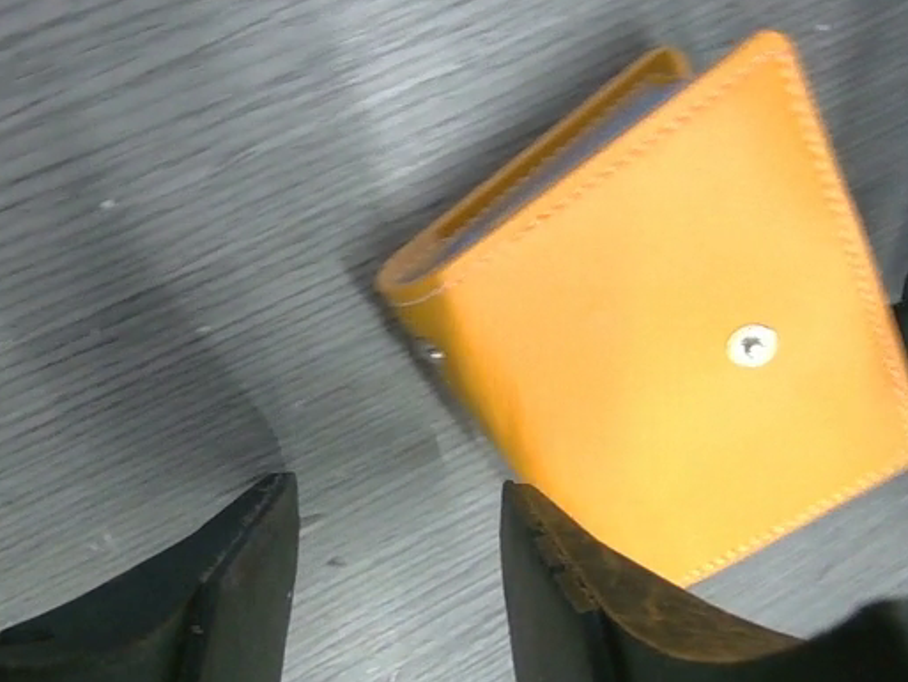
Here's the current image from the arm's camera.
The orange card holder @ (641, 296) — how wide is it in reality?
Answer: Maybe 7.7 cm.
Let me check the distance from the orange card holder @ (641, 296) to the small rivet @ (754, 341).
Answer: Just about 2.7 cm.
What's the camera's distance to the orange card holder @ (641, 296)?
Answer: Maybe 13.7 cm.
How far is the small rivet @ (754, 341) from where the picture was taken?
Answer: 14.5 cm or so.
